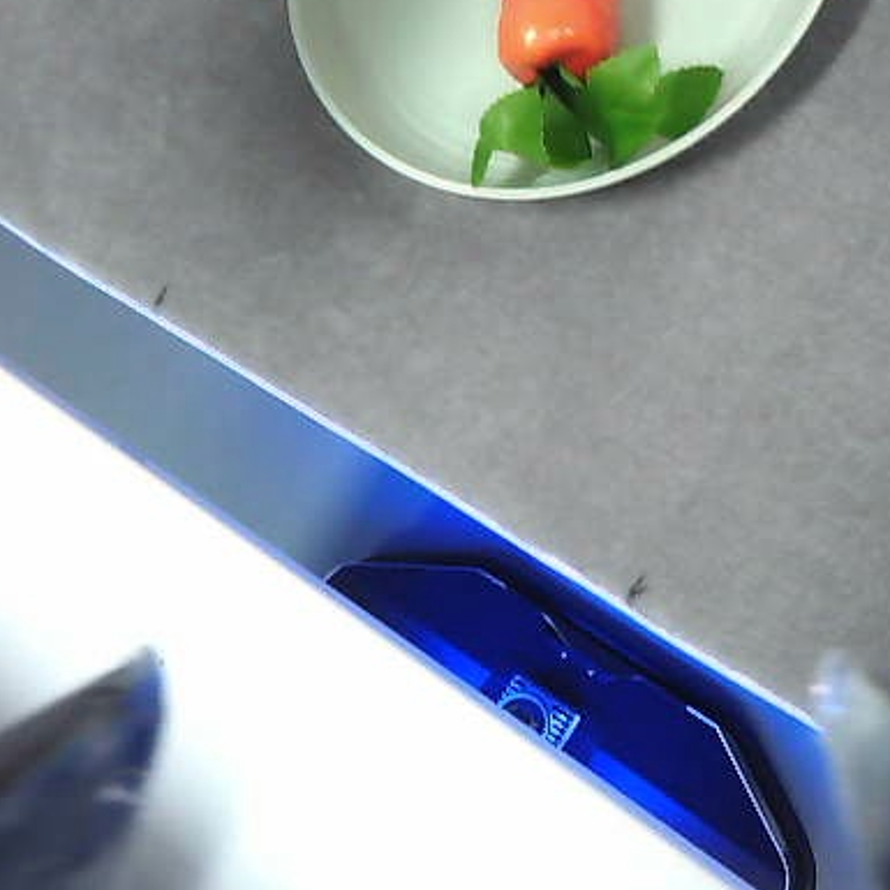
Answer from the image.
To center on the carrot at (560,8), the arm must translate right.
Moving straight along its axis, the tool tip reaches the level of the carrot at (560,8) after 26.0 cm.
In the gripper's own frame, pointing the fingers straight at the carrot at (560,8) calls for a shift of 2.1 cm to the right and 9.3 cm up.
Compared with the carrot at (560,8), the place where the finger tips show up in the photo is lower.
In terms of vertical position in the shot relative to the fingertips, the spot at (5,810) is further down.
